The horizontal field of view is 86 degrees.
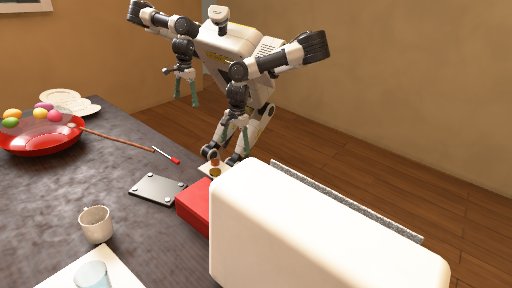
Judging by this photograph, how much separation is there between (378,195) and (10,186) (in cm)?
247.2

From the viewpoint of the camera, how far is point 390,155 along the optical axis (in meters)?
2.985

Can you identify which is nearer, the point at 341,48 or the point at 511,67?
the point at 511,67

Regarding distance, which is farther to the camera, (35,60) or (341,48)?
(341,48)

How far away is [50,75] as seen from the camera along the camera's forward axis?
95.92 inches

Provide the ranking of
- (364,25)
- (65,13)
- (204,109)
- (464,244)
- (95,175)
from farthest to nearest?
(204,109), (364,25), (65,13), (464,244), (95,175)

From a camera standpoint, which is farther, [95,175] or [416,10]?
[416,10]

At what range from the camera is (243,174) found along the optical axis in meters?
0.683

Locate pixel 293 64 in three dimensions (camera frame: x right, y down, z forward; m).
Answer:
(0.135, -0.285, 0.979)

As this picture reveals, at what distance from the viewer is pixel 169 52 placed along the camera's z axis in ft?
10.888

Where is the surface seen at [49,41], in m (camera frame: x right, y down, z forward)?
(-1.767, -0.877, 2.333)

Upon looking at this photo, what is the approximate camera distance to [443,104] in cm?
258.4

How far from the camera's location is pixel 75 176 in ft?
3.915

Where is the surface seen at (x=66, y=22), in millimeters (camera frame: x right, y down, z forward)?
(-1651, -1058, 2375)

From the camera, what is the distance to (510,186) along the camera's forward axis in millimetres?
2509

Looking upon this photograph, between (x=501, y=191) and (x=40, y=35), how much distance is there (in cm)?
433.1

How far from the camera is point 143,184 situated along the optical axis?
1.159 m

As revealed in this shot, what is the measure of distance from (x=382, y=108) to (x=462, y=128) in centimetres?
72.9

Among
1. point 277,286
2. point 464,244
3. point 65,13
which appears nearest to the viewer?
point 277,286

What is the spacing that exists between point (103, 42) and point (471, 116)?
354.8 cm

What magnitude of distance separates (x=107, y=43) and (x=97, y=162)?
6.350 ft

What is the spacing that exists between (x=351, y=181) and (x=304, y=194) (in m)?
2.065

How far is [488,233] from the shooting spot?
84.64 inches
